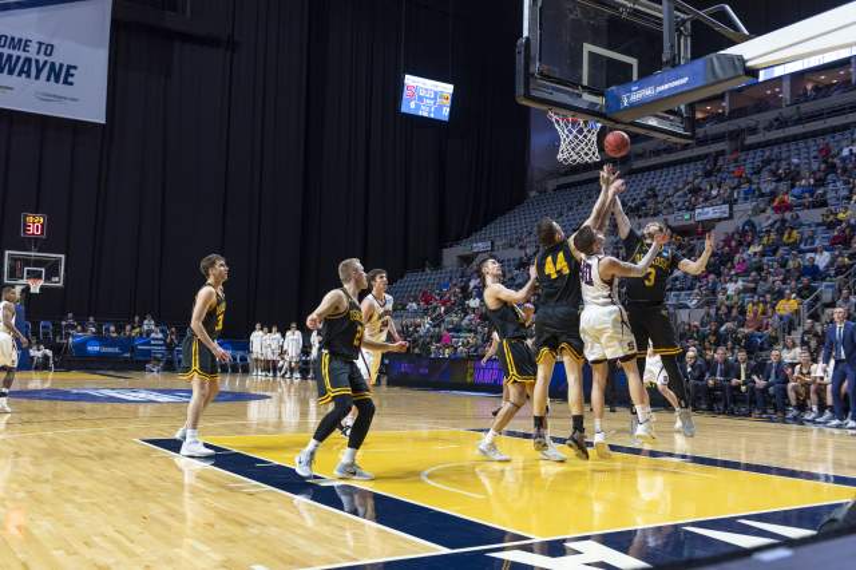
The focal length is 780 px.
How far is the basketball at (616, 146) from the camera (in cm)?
695.1
